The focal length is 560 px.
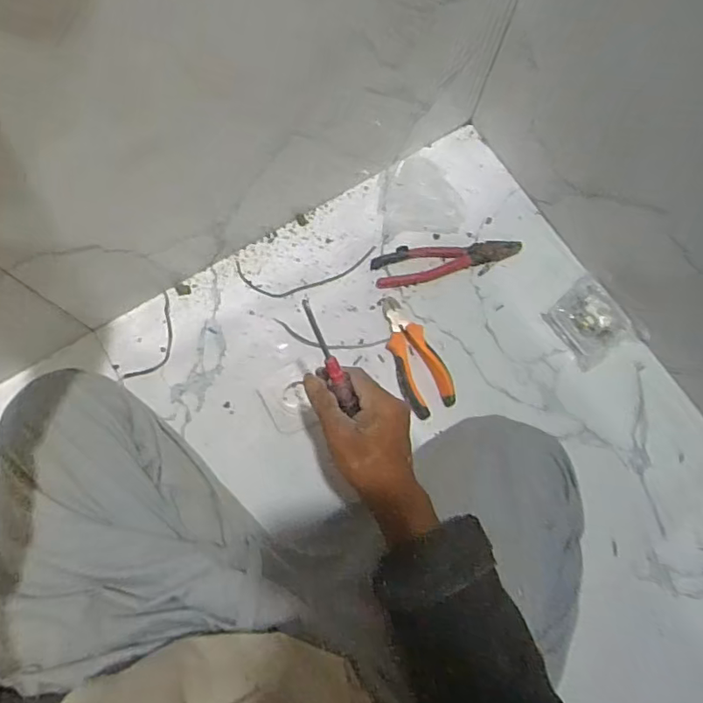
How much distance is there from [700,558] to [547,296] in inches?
16.26

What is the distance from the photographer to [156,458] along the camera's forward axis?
55.7 centimetres

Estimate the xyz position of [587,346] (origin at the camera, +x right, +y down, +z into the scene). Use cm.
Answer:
(29.3, -0.6, 69.5)

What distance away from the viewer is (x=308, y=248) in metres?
0.734

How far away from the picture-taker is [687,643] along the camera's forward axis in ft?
2.380

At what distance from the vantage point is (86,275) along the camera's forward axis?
65.5cm

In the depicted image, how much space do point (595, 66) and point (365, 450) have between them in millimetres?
542

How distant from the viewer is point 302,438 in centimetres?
66.1

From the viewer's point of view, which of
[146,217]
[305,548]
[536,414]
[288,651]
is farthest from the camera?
[536,414]

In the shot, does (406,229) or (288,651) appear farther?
(406,229)

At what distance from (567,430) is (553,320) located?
0.456 feet

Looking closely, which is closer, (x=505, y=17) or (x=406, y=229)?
(x=505, y=17)

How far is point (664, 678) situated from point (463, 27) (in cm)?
83.5

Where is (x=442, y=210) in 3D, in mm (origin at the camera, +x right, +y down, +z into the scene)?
(123, -190, 750)

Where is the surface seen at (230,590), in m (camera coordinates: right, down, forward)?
(-0.105, 0.208, 0.486)

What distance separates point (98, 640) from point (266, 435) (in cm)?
26.8

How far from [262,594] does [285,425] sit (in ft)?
0.726

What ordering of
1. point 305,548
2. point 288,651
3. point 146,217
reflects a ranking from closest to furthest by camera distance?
point 288,651
point 146,217
point 305,548

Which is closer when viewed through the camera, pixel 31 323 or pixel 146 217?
pixel 146 217

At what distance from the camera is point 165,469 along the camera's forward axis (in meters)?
0.561

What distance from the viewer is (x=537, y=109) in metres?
0.737

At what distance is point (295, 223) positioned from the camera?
0.741 m

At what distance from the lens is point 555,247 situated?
74.6 cm
